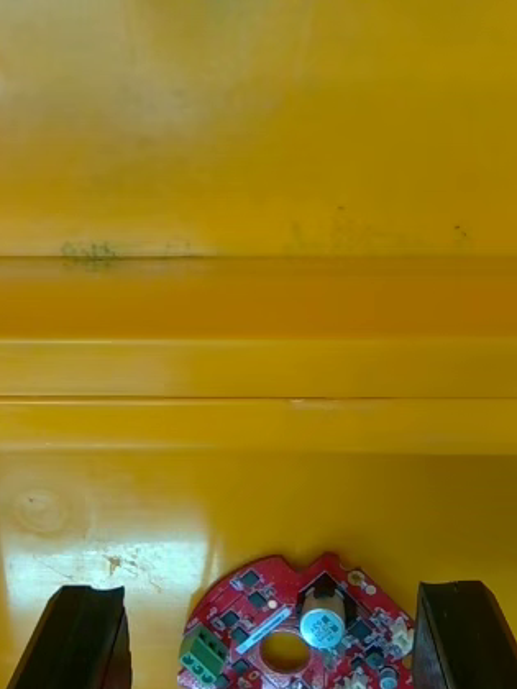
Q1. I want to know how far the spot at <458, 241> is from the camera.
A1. 204 millimeters

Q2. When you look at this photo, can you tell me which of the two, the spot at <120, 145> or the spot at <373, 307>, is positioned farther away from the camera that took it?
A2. the spot at <120, 145>

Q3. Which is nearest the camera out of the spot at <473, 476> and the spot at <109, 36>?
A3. the spot at <109, 36>

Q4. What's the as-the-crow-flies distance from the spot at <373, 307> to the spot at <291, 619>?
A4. 140 millimeters

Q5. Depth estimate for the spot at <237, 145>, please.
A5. 196 millimeters

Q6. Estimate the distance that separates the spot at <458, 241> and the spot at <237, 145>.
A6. 77 millimeters

